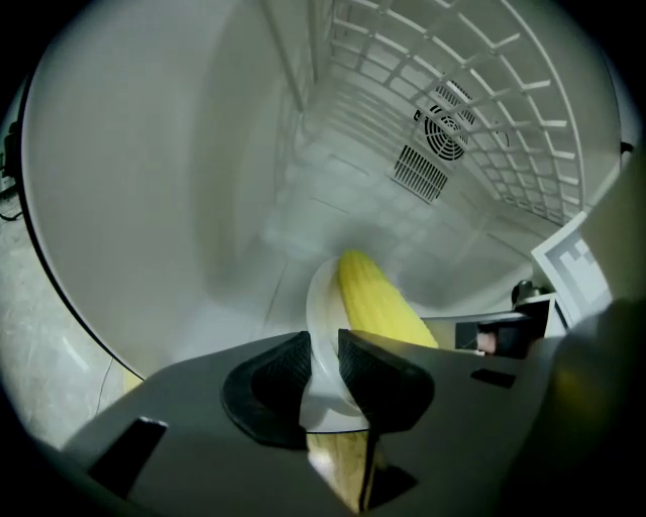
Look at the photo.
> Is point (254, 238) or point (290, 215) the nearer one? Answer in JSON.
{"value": "point (254, 238)"}
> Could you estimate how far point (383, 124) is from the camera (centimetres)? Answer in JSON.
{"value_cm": 14.6}
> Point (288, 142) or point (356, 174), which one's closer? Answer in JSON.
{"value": "point (288, 142)"}
